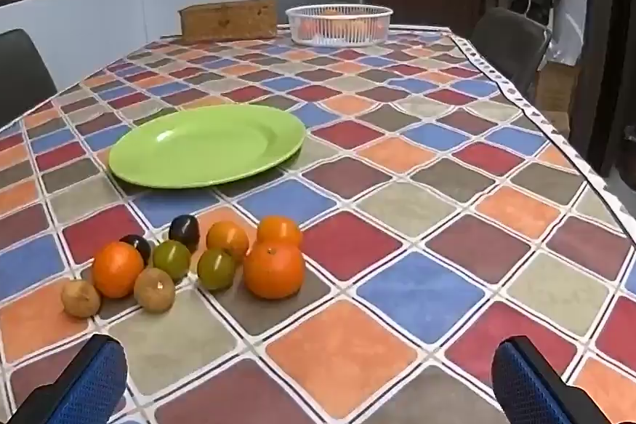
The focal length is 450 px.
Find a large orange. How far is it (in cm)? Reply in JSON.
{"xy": [272, 269], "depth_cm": 28.5}
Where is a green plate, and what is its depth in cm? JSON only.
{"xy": [215, 145], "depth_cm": 51.1}
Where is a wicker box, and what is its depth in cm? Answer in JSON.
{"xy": [256, 17], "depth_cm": 109.9}
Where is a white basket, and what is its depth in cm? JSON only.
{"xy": [328, 26], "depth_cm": 98.5}
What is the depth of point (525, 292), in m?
0.290
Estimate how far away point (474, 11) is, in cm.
237.2
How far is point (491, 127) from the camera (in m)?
0.554
